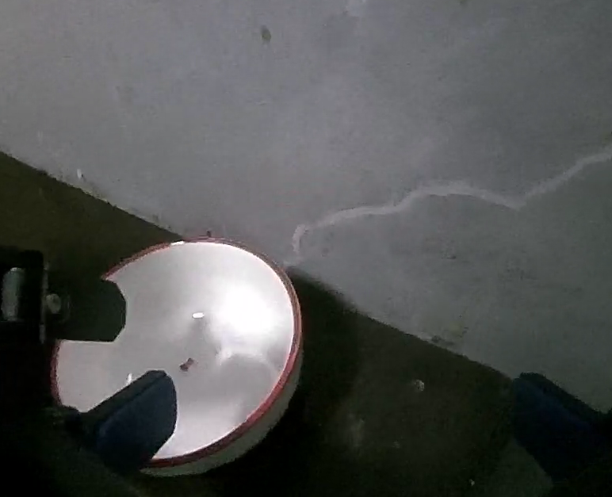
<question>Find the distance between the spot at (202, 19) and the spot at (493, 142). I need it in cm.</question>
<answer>9.2cm</answer>
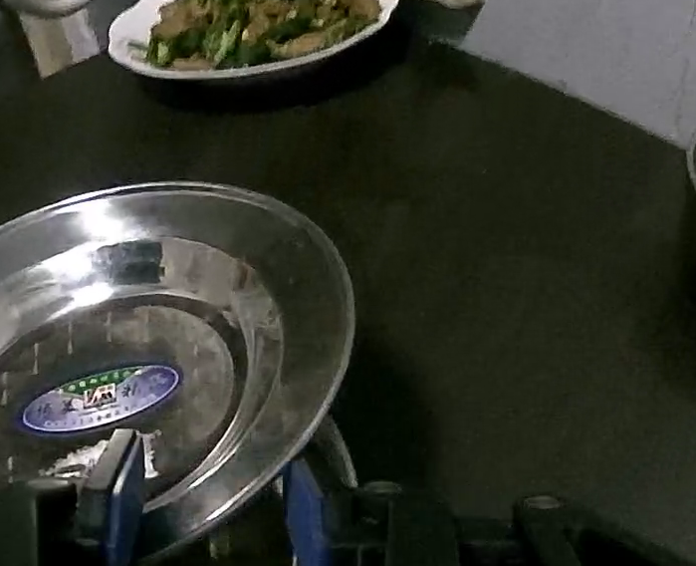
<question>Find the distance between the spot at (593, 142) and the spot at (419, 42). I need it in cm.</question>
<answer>16.1cm</answer>
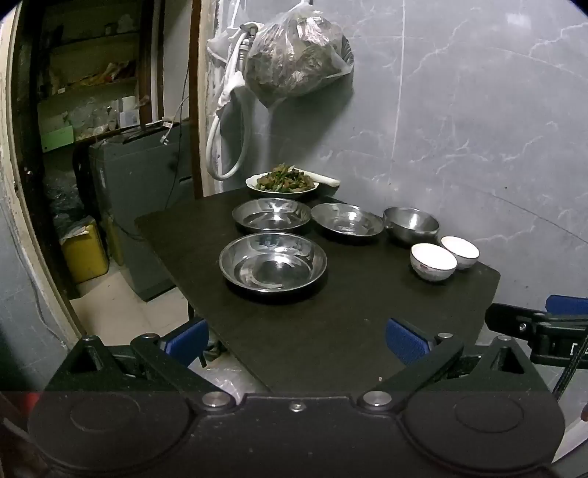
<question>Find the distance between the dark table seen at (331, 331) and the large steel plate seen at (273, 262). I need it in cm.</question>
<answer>16.2cm</answer>
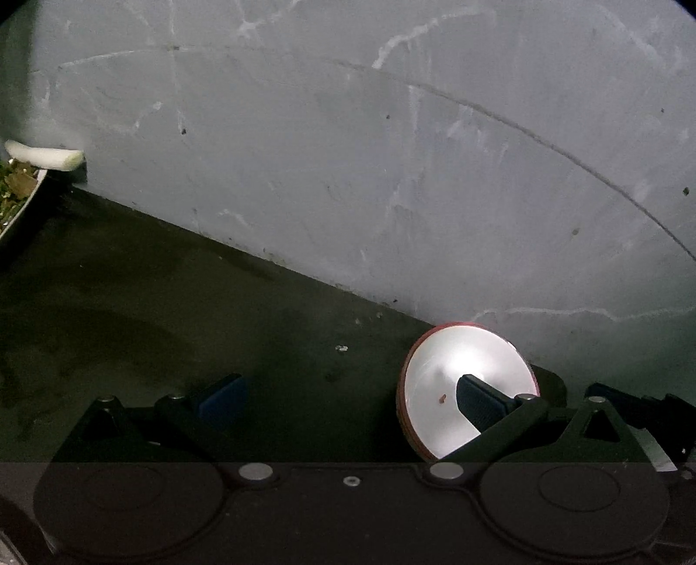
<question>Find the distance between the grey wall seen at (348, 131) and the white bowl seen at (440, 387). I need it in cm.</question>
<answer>15.2cm</answer>
